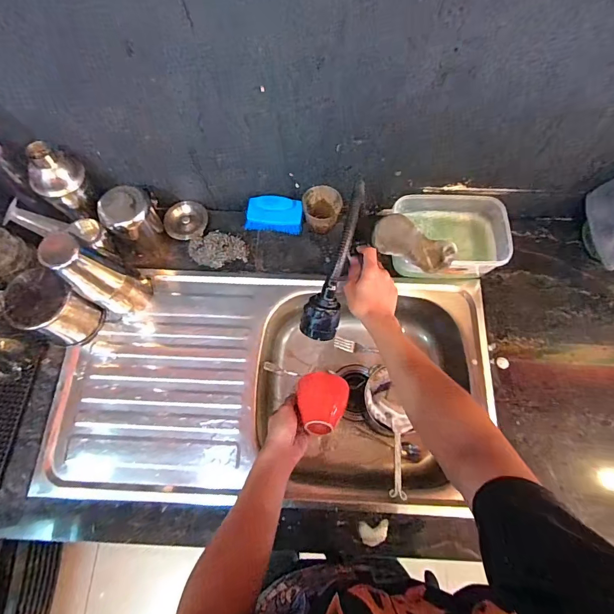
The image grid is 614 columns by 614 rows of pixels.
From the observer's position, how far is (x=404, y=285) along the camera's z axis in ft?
2.40

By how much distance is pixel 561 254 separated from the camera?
29.29 inches

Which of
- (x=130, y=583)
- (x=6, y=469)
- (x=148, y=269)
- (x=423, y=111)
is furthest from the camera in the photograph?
(x=130, y=583)

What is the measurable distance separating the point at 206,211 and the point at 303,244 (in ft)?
0.68

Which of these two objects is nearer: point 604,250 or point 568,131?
point 568,131

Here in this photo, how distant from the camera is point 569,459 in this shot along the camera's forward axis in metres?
0.61

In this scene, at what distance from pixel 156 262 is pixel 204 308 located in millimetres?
145

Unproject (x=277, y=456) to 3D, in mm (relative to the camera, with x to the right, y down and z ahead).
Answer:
(-42, 214, 549)

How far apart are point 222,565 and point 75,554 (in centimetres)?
124.0

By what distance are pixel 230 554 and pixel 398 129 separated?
0.62 metres

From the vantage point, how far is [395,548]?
57.1cm

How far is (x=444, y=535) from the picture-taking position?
555mm

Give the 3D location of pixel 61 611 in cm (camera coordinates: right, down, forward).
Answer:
(-80.0, 99.3, 124.5)

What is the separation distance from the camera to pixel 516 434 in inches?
24.85

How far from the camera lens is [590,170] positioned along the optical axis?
2.139 feet

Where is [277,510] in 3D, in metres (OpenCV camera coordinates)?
(-0.040, 0.278, 0.521)

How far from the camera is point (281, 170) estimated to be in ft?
2.25

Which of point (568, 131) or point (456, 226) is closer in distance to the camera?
point (568, 131)

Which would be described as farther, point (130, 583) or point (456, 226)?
point (130, 583)

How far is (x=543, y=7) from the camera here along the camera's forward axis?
1.364 ft

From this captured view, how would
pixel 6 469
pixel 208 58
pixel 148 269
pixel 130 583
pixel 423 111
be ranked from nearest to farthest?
pixel 208 58 → pixel 423 111 → pixel 6 469 → pixel 148 269 → pixel 130 583

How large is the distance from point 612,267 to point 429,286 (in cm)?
30.4

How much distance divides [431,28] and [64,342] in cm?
73.4
